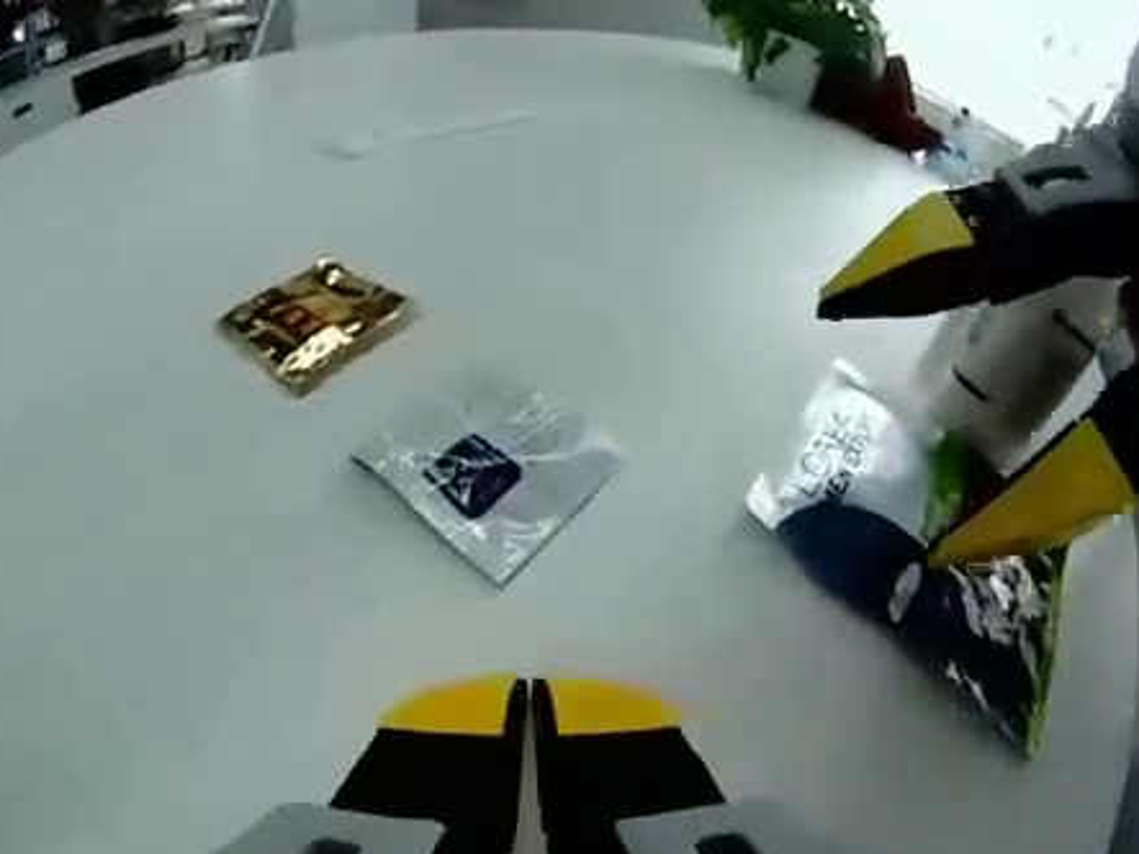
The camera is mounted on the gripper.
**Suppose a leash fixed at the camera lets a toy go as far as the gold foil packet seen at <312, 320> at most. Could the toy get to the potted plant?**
no

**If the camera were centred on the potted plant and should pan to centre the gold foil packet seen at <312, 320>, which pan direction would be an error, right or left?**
right

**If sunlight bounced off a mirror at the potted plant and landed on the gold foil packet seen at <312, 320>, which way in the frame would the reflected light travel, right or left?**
left

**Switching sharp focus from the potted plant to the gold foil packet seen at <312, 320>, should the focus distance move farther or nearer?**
nearer

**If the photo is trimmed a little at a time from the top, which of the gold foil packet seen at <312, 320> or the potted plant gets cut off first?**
the potted plant

